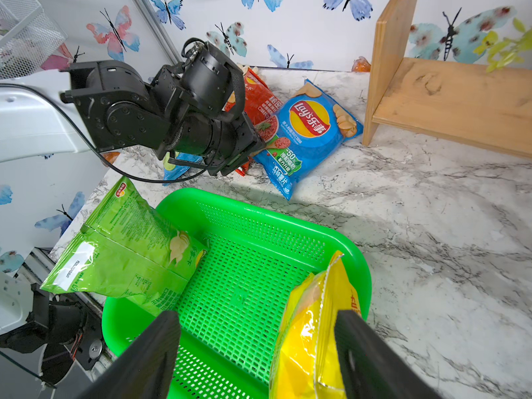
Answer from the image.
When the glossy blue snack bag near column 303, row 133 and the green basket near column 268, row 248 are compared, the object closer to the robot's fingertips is the green basket.
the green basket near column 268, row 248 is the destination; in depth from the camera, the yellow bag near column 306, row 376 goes farther
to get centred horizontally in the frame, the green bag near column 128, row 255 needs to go right.
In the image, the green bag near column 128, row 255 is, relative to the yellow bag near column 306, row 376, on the left.
